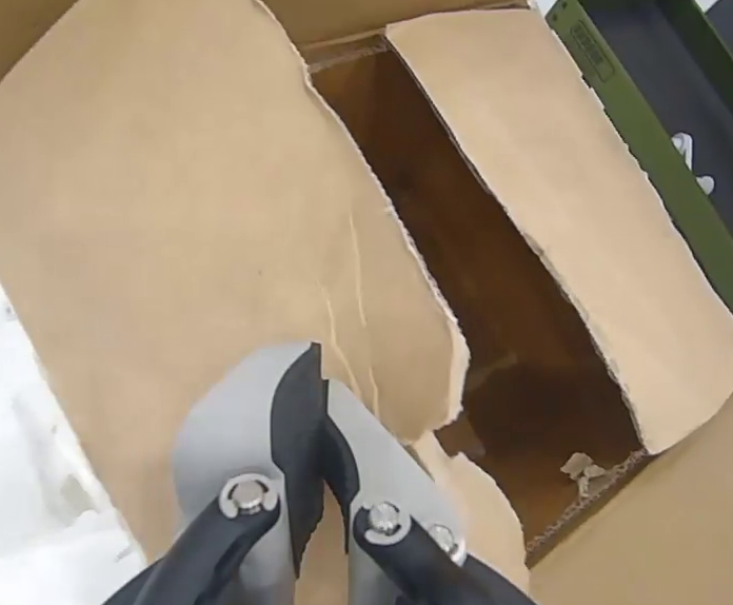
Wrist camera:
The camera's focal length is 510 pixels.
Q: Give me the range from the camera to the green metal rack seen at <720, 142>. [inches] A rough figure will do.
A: Approximately 40in
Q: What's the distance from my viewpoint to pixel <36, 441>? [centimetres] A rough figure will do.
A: Approximately 28cm
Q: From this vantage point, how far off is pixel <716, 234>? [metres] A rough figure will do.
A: Approximately 0.84m
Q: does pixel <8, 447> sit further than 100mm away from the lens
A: Yes
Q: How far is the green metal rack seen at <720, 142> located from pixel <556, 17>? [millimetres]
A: Approximately 388mm
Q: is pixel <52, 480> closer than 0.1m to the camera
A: No
